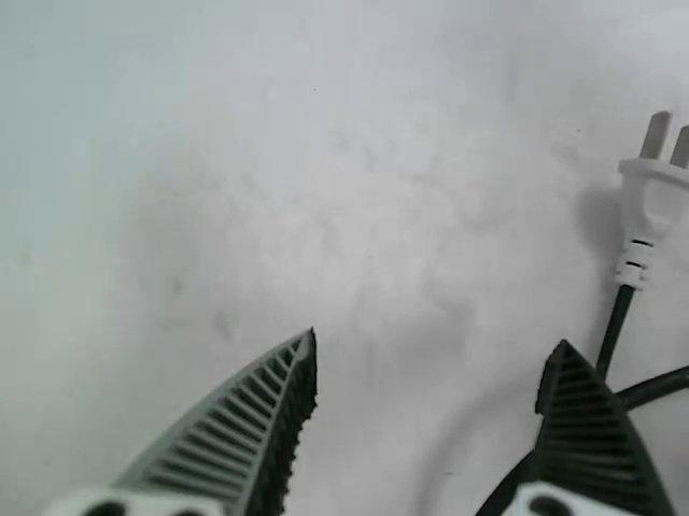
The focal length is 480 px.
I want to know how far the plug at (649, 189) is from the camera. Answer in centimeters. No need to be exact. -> about 16 cm
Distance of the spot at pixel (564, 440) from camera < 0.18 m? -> yes
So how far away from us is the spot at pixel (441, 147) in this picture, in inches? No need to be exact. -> about 7 in
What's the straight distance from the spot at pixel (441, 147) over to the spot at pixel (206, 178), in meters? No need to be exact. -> about 0.10 m
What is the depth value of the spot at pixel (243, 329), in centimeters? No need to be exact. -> about 18 cm
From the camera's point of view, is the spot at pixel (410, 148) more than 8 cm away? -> yes
